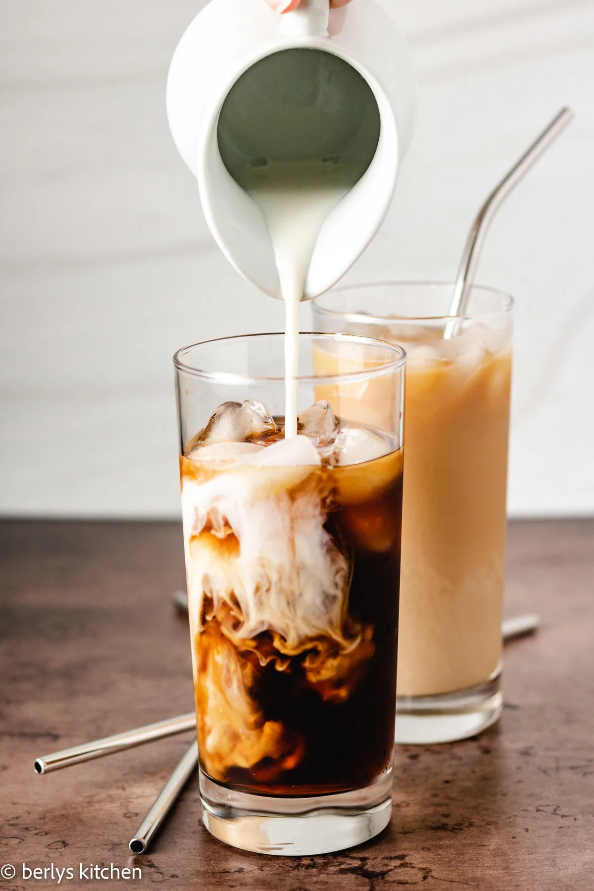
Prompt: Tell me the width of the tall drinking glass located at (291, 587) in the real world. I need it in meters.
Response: ~0.062 metres

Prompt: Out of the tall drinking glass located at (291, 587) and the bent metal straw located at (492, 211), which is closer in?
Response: the tall drinking glass

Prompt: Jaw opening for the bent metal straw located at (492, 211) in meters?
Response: ~0.005 metres

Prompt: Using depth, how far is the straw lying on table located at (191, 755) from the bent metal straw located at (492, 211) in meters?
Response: ~0.211 metres

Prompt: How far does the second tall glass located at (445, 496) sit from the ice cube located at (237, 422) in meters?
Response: ~0.094 metres

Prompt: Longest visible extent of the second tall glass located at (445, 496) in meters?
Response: ~0.152 metres

